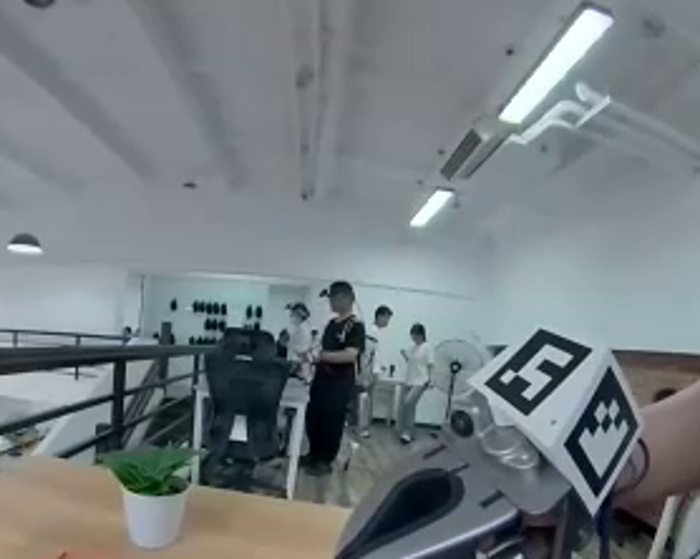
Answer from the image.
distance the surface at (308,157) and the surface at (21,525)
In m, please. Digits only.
4.84
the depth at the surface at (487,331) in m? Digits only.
5.69
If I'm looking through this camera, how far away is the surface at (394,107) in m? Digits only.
4.01
